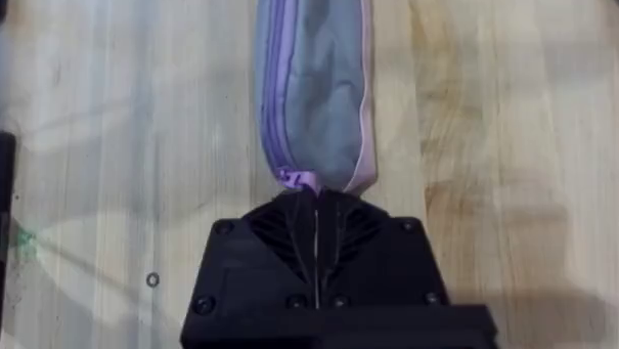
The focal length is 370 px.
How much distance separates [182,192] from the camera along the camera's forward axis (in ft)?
1.053

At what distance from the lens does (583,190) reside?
0.252m

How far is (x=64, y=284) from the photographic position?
0.336m

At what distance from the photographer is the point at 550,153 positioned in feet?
0.850

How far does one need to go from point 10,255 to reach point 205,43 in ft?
0.882

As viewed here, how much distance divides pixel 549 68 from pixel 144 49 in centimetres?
34.0

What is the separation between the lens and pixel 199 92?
33.0 centimetres

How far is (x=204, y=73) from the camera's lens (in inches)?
13.04

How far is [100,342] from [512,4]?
42.8 centimetres

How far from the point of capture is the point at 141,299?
31.7 cm

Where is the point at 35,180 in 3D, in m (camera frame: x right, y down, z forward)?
(-0.261, 0.006, 0.359)

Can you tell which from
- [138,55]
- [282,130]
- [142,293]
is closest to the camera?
[282,130]

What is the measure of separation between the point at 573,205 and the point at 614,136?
0.054m

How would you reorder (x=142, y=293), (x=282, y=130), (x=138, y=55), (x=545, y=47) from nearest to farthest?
(x=282, y=130) → (x=545, y=47) → (x=142, y=293) → (x=138, y=55)

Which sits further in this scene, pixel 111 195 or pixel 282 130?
pixel 111 195

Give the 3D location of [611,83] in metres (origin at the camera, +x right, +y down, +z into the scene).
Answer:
(0.209, -0.063, 0.256)

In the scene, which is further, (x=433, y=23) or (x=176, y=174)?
(x=176, y=174)

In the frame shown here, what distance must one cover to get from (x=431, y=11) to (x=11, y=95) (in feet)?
1.343

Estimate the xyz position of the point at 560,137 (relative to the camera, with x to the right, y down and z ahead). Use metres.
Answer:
(0.175, -0.026, 0.259)

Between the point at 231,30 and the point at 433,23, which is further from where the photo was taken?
the point at 231,30

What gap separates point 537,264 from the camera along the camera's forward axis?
253 millimetres

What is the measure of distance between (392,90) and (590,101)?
0.136m

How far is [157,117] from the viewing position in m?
0.336
